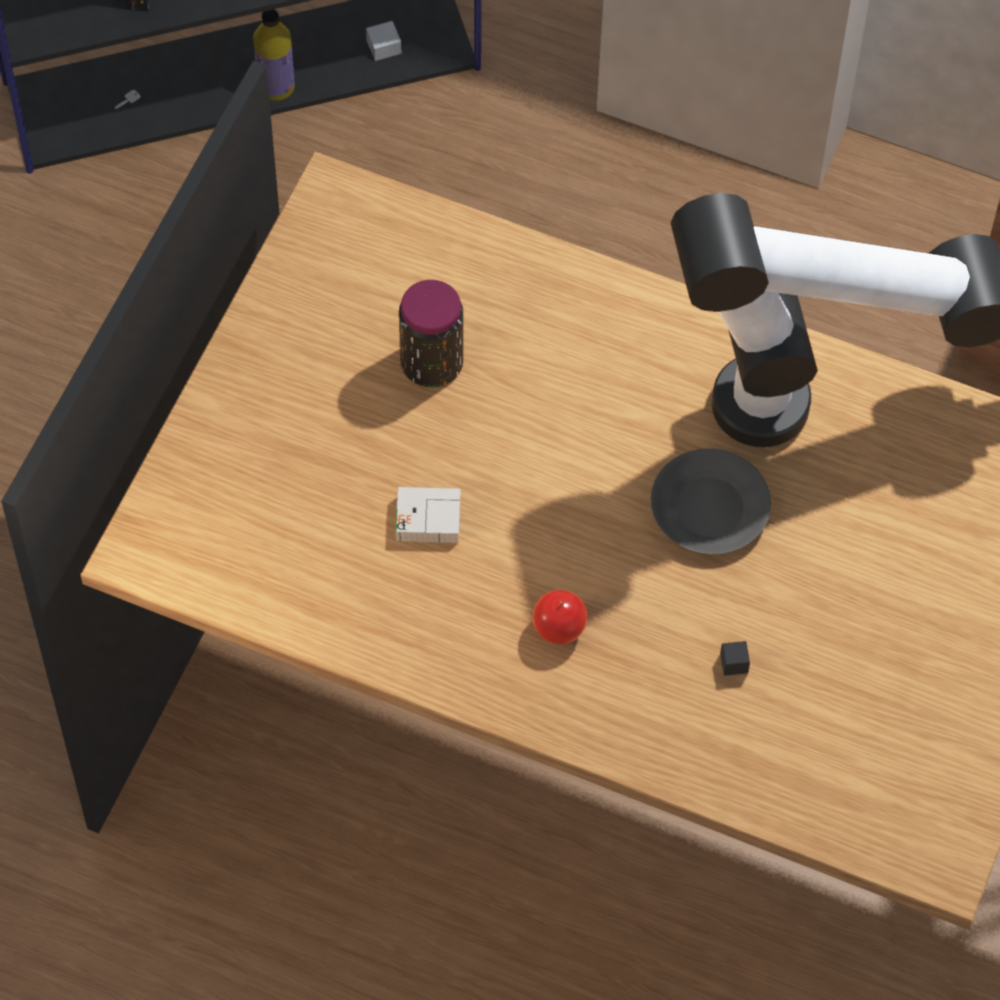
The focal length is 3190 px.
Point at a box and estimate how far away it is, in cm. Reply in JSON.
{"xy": [428, 514], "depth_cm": 418.3}
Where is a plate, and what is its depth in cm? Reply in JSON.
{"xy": [710, 501], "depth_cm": 422.3}
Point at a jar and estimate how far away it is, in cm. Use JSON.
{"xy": [431, 333], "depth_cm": 418.8}
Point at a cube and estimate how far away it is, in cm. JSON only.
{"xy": [735, 658], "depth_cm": 407.9}
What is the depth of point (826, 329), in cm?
543.1
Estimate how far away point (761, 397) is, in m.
4.206
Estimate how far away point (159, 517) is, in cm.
420.7
